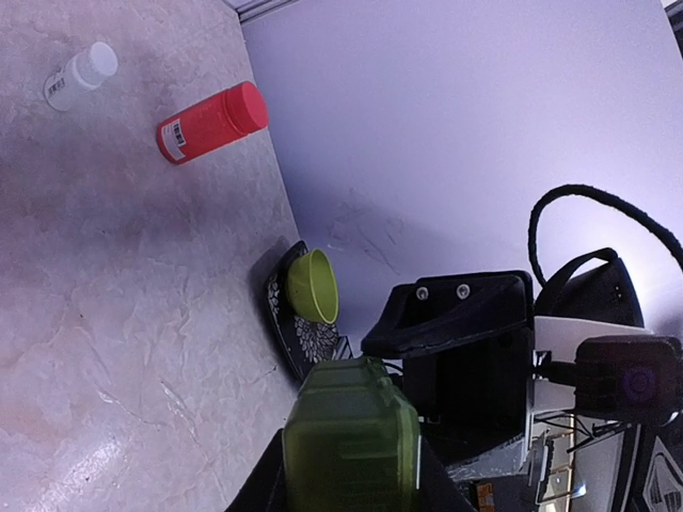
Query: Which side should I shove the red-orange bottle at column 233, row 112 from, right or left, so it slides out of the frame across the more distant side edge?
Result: Left
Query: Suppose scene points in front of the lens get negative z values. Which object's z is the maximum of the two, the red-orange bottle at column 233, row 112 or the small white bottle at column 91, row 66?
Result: The small white bottle
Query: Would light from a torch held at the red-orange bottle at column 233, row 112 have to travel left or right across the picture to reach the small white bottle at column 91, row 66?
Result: Left
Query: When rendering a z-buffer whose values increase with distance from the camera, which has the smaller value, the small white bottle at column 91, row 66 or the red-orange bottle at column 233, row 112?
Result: The small white bottle
